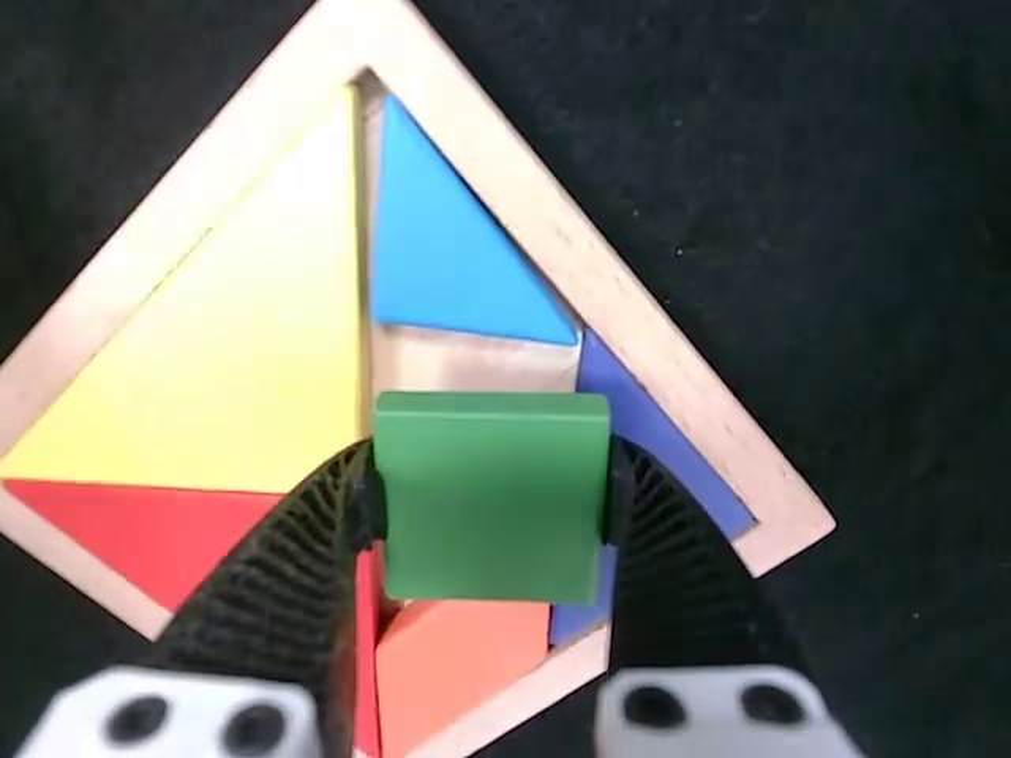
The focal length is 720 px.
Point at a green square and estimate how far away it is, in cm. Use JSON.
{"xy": [492, 495], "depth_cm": 11.7}
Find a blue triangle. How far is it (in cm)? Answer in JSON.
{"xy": [451, 237], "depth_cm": 11.4}
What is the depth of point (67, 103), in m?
0.110
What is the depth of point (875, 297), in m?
0.121
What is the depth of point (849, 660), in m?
0.154
